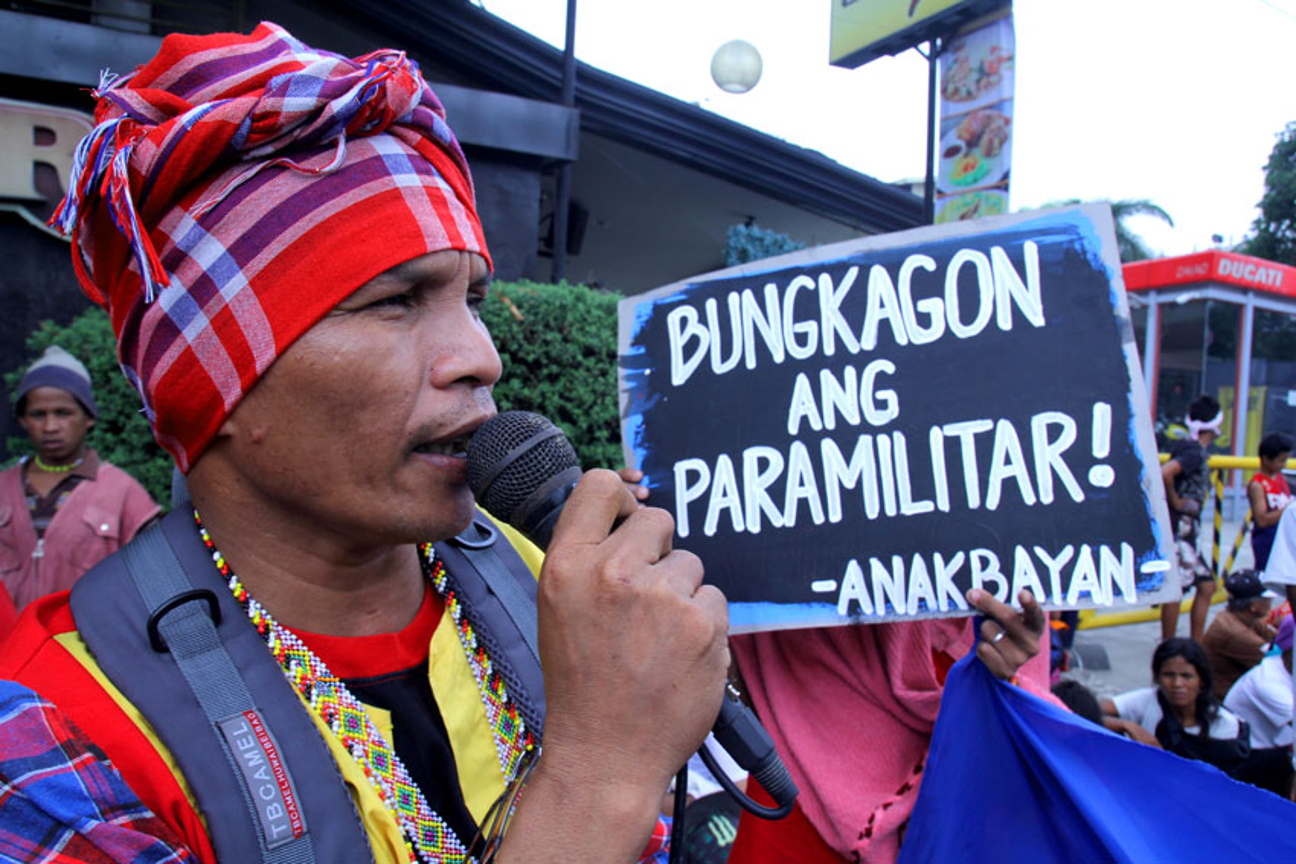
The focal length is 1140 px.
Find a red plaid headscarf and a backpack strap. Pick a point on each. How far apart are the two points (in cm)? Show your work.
Red plaid headscarf: at (252, 209), depth ≈ 51.0 cm
Backpack strap: at (500, 610), depth ≈ 57.9 cm
Gap across the image ≈ 21.6 cm
Depth gap = 57.9 - 51.0 = 6.9 cm
Distance = √(gap across the image² + depth gap²) = √(21.6² + 6.9²) = 22.7 cm
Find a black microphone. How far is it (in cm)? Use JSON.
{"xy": [535, 503], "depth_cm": 51.1}
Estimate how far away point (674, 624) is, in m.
0.448
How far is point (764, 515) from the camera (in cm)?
71.9
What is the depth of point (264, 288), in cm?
50.7
